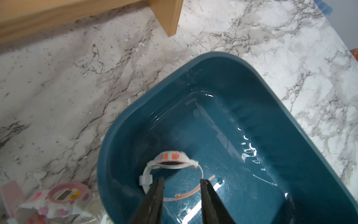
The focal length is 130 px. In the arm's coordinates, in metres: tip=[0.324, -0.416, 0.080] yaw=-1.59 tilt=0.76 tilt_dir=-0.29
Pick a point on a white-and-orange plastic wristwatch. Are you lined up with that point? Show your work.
White-and-orange plastic wristwatch: pixel (172, 160)
Where the gripper would land, going straight down: (169, 172)
Offset right in the image ≈ 0.000 m
Offset up in the image ≈ 0.014 m
Image right, in the arm's axes = (cos(yaw), sin(yaw)) = (cos(-1.59), sin(-1.59)) = (-0.019, -1.000)
Image up, in the arm's axes = (-sin(yaw), cos(yaw)) = (1.000, -0.019)
Move = offset right × image right + offset up × image up = 0.000 × (-0.019, -1.000) + 0.014 × (1.000, -0.019) = (0.014, 0.000) m
New position = tip + move = (0.324, -0.416) + (0.014, 0.000) = (0.338, -0.416) m
Length of the move = √(0.014² + 0.000²) = 0.014 m
Lined up (within 0.02 m)? 0.014 < 0.02, so yes
